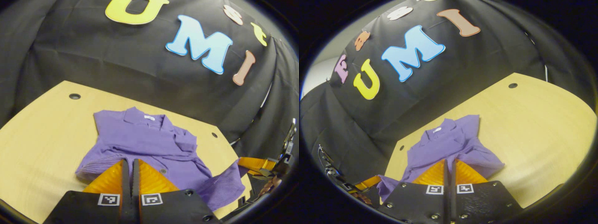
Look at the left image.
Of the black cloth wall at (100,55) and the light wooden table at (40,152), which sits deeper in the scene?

The black cloth wall.

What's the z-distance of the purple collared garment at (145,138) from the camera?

44.6 cm.

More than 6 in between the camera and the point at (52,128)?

Yes.

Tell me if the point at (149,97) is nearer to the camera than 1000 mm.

Yes.

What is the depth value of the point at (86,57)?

58.7 cm.

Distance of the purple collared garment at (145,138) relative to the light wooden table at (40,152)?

36.9 cm.

